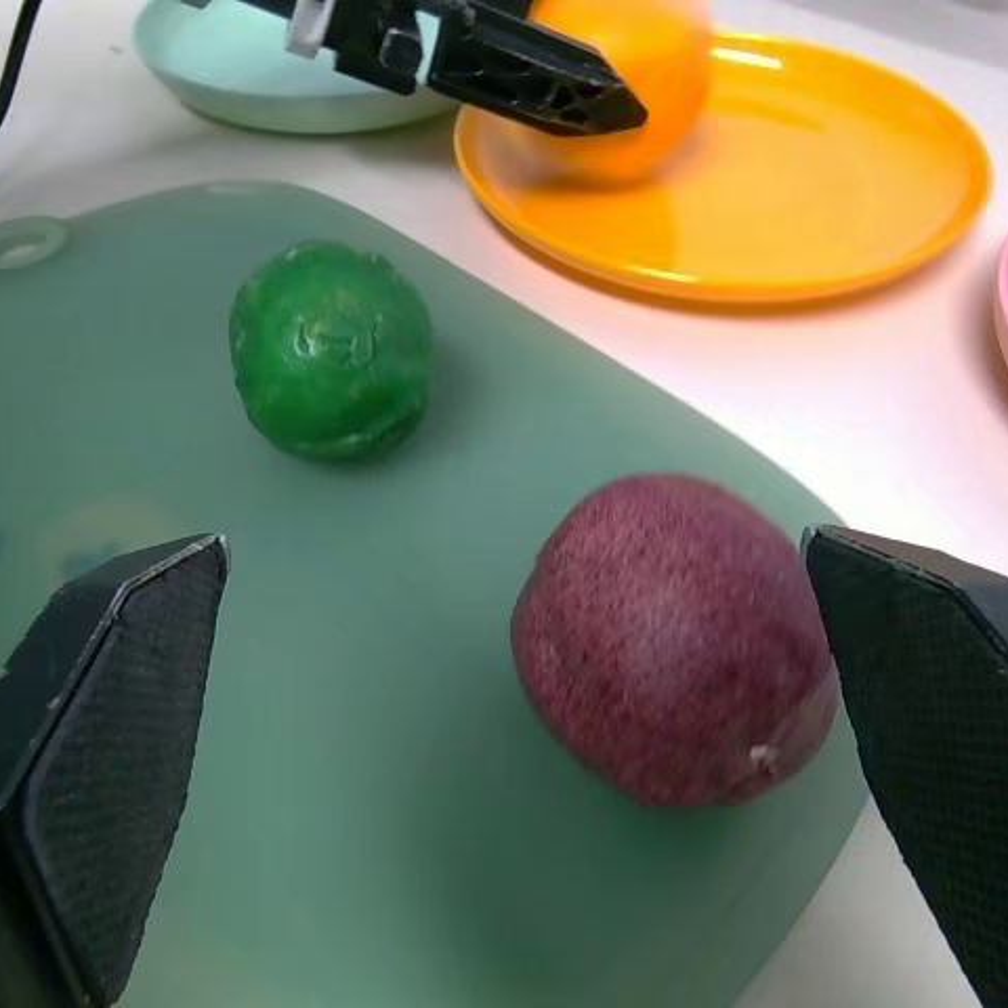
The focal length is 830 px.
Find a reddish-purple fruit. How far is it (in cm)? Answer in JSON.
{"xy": [666, 628], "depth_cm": 13.9}
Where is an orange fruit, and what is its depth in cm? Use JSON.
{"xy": [652, 40], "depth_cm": 28.6}
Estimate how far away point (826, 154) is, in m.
0.33
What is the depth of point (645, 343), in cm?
26.3
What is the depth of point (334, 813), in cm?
16.2
